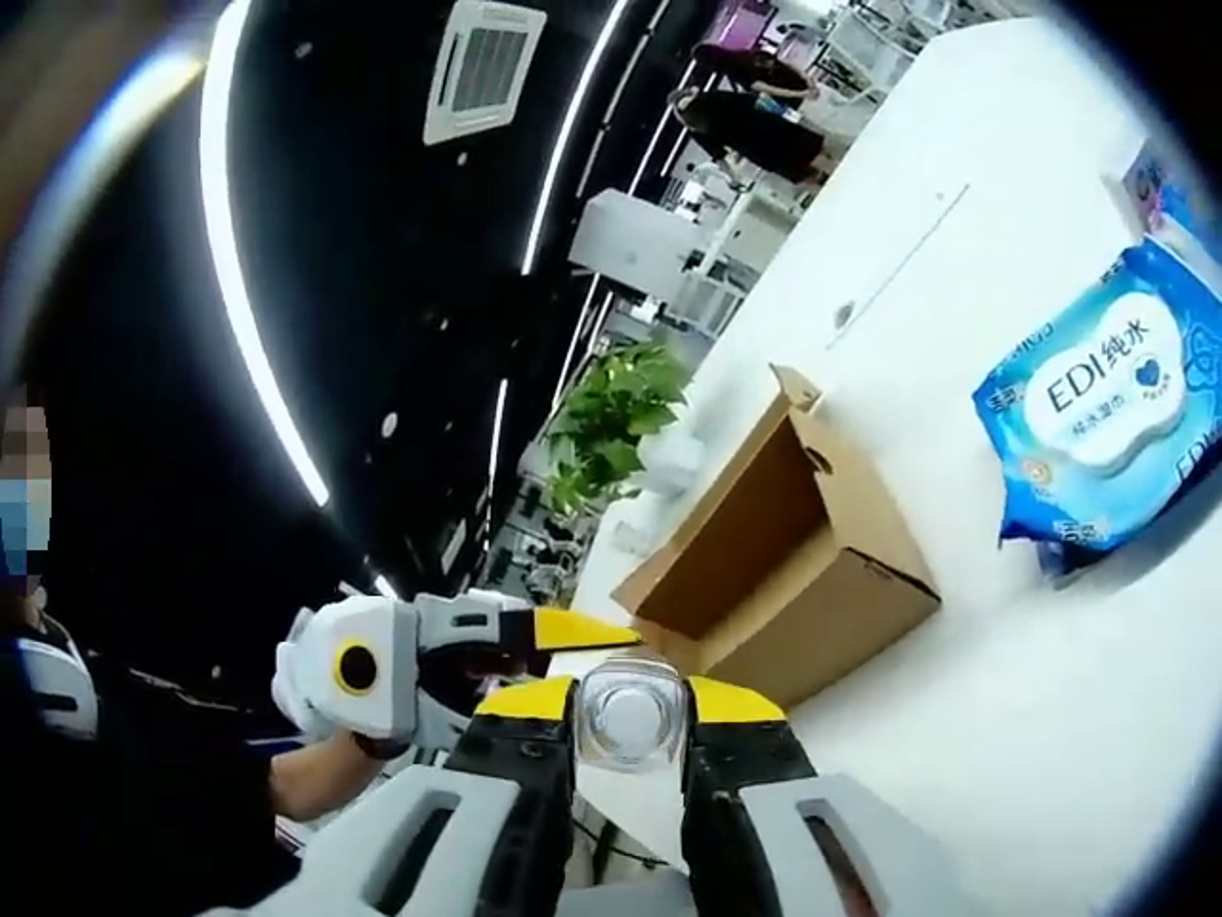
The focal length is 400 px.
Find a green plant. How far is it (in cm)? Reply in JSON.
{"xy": [621, 400], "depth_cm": 71.6}
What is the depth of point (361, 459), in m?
2.733
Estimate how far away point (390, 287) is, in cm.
212.0
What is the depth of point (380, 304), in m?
2.126
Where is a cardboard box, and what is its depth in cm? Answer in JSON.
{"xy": [791, 574], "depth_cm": 34.3}
